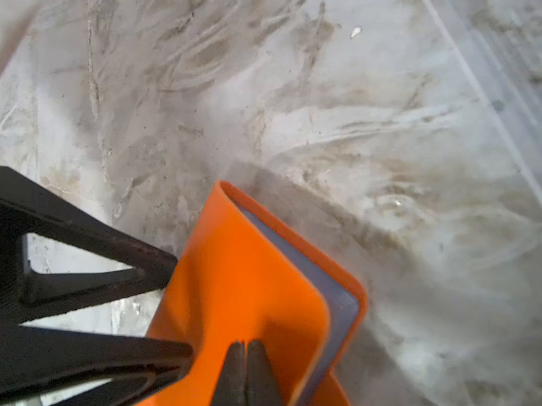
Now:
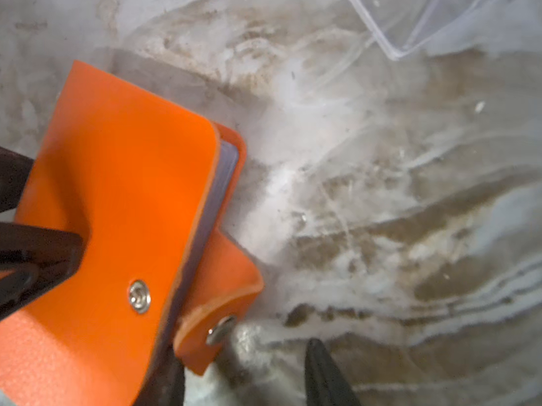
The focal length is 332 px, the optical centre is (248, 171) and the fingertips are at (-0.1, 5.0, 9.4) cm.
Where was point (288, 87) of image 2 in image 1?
[433, 259]
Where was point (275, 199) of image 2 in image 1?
[405, 376]
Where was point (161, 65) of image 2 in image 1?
[299, 196]
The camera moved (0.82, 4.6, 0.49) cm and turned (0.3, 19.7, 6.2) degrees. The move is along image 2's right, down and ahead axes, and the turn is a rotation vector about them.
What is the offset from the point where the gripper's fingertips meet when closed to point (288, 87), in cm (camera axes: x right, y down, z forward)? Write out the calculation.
Same point in image 1: (433, 259)
Lens distortion: small
With the camera's turn undone = (433, 259) rotated by (-0.3, -19.7, -6.2) degrees = (311, 238)
Disparity in y = 238 − 87 = 151 px
Pixels from centre = 238 − 171 = 67 px
Depth = (focal length × move down − pixels from centre × move ahead) ÷ disparity = (332 × 4.6 − 67 × 0.49) ÷ 151 = (1527.2 − 32.83) ÷ 151 = 1494.37 ÷ 151 = 9.9 cm
Right of the camera = (x − centre x) × depth ÷ focal length = (288 − 248) × 9.9 ÷ 332 = 1.2 cm
Down from the camera = (y − centre y) × depth ÷ focal length = (87 − 171) × 9.9 ÷ 332 = -2.5 cm
Offset = (right, down, depth) − fingertips = (1.2, -2.5, 9.9) − (-0.1, 5.0, 9.4) = (1.3, -7.5, 0.5) cm
Would the fingertips close on that exact spot? no
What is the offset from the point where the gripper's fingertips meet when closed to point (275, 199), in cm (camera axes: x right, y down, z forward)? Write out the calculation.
Same point in image 1: (405, 376)
Lens distortion: small
With the camera's turn undone = (405, 376) rotated by (-0.3, -19.7, -6.2) degrees = (300, 347)
Disparity in y = 347 − 199 = 148 px
Pixels from centre = 347 − 171 = 176 px
Depth = (focal length × move down − pixels from centre × move ahead) ÷ disparity = (332 × 4.6 − 176 × 0.49) ÷ 148 = (1527.2 − 86.24) ÷ 148 = 1440.96 ÷ 148 = 9.7 cm
Right of the camera = (x − centre x) × depth ÷ focal length = (275 − 248) × 9.7 ÷ 332 = 0.8 cm
Down from the camera = (y − centre y) × depth ÷ focal length = (199 − 171) × 9.7 ÷ 332 = 0.8 cm
Offset = (right, down, depth) − fingertips = (0.8, 0.8, 9.7) − (-0.1, 5.0, 9.4) = (0.9, -4.2, 0.3) cm
Would the fingertips close on that exact spot? no
